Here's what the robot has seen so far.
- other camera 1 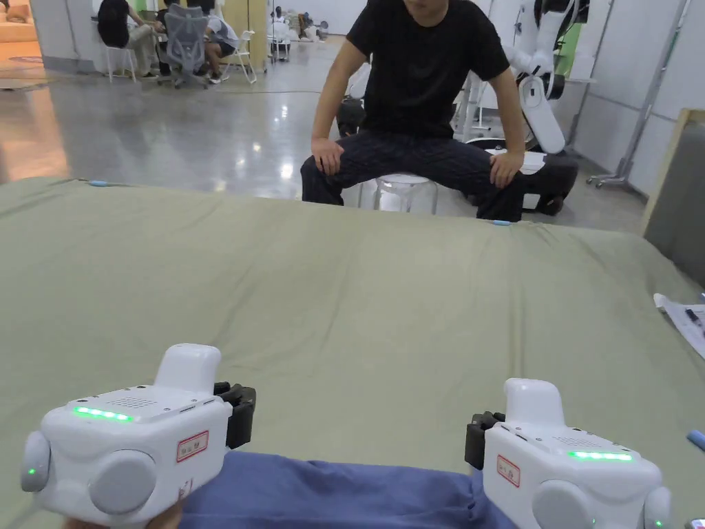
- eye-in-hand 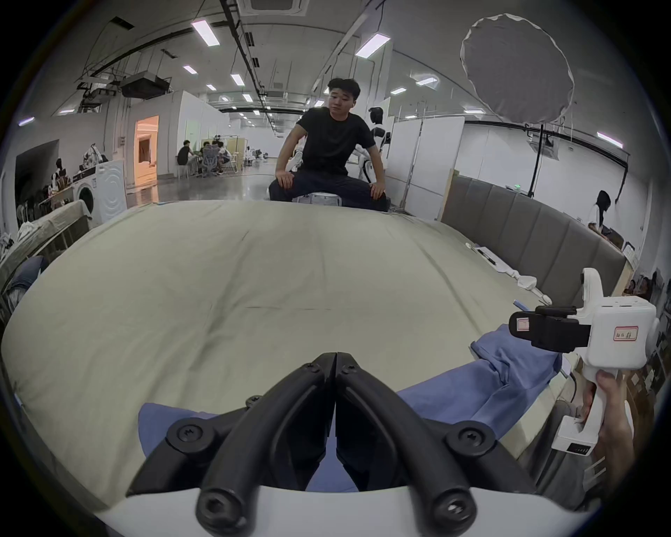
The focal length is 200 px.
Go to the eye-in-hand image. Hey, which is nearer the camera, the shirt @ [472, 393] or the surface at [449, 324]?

shirt @ [472, 393]

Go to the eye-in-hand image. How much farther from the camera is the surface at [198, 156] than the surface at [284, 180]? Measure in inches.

129.3

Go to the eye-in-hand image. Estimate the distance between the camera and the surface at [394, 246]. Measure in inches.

25.6

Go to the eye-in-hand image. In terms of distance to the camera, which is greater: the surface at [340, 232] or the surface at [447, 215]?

surface at [447, 215]

